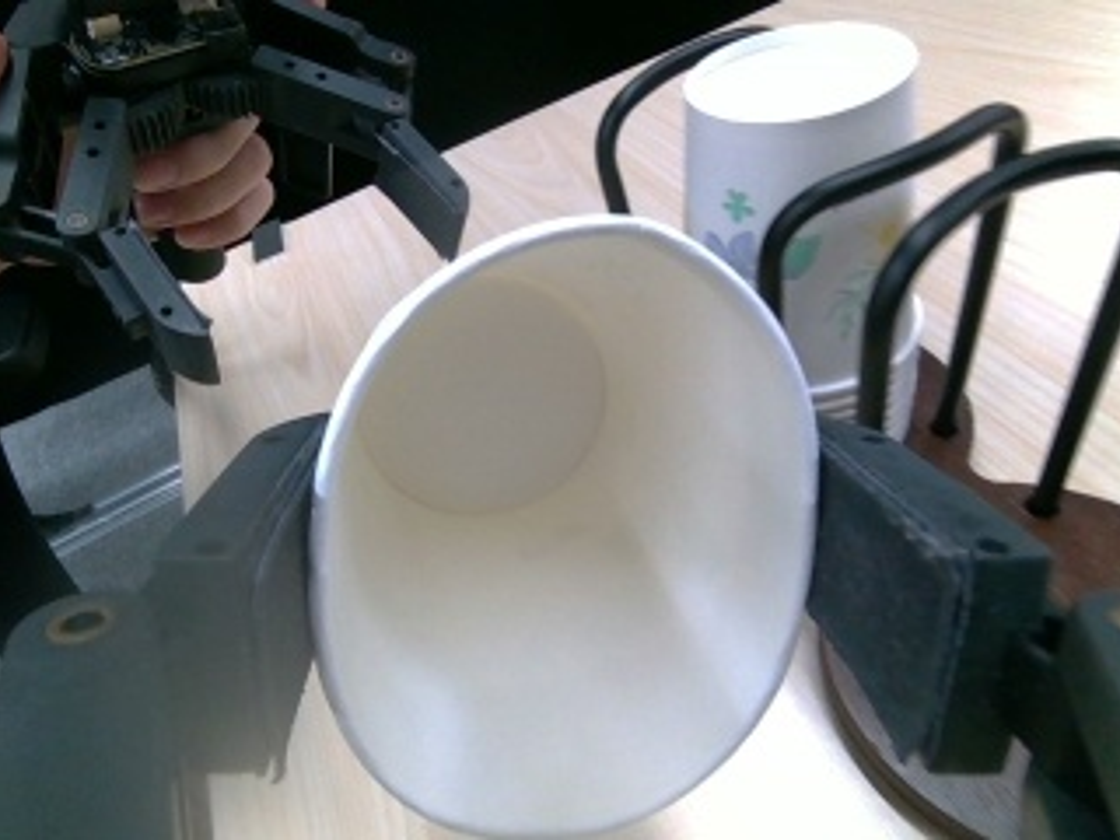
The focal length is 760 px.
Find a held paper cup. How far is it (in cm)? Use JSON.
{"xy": [565, 526], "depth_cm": 15.9}
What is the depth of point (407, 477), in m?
0.161
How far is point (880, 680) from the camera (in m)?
0.083
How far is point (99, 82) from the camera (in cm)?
20.5
